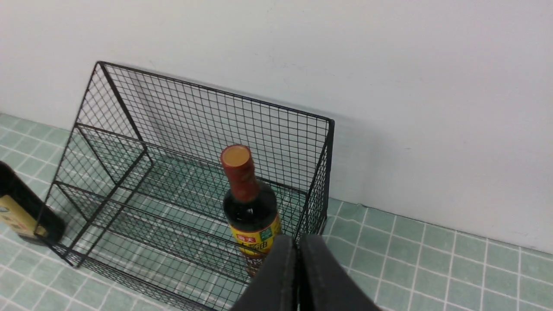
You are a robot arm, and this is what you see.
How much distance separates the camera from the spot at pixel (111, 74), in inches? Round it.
25
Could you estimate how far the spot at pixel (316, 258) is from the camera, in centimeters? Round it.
10
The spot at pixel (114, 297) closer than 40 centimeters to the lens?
No.
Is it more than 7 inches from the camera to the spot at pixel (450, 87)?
Yes.
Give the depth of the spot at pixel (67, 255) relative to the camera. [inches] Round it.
25
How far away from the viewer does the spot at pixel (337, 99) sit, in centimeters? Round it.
52
